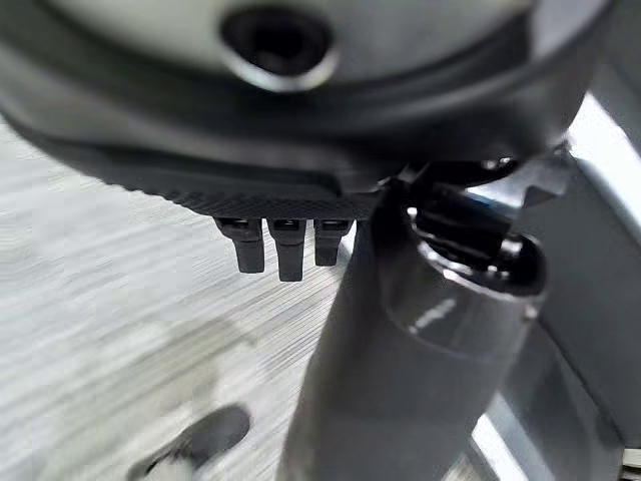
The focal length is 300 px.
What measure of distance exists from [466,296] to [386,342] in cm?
2.1

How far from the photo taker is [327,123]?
0.049m

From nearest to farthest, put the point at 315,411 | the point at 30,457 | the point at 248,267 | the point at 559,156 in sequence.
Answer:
the point at 559,156 < the point at 315,411 < the point at 248,267 < the point at 30,457

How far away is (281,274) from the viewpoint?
189 mm

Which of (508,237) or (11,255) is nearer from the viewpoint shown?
(508,237)

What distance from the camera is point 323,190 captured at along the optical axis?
0.065 metres

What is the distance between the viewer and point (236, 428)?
537 mm

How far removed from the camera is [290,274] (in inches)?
7.40

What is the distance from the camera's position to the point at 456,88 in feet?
0.148

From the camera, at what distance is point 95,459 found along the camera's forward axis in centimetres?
45.1

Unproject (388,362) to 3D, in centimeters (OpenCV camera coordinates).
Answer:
(1.2, 2.6, 7.1)

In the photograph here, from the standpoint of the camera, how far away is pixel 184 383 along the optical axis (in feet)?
1.726

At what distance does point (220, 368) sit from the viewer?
1.819ft

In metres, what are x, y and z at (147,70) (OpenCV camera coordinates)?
(-0.027, -0.026, 0.044)

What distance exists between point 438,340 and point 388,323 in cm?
1.1

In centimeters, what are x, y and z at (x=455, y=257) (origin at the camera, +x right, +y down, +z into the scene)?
(2.7, 0.1, 6.8)

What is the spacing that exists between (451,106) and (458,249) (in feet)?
0.107

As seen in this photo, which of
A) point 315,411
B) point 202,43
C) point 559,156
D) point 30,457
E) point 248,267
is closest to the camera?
point 202,43

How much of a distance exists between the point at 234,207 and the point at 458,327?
2.34 inches

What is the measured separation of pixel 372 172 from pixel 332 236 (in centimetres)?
7.7

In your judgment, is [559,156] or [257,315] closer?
[559,156]

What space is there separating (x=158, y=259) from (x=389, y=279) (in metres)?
0.607

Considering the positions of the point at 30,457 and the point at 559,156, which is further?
the point at 30,457
